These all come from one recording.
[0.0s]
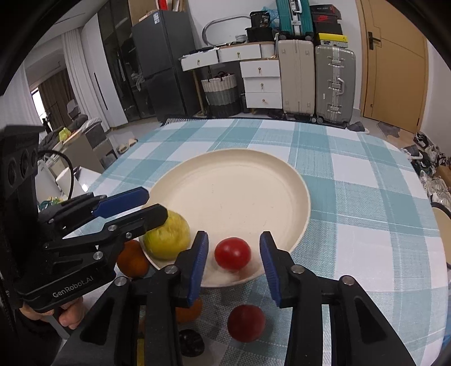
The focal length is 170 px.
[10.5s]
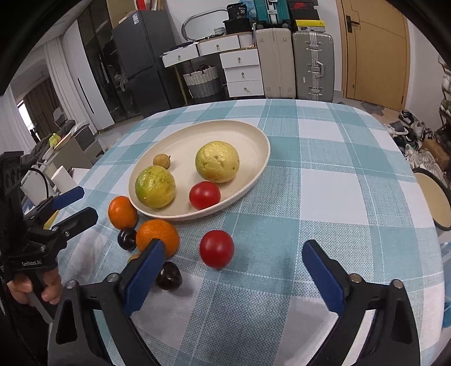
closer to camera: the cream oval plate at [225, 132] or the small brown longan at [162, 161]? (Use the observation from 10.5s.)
small brown longan
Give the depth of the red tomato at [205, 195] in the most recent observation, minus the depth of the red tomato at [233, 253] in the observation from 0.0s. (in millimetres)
28
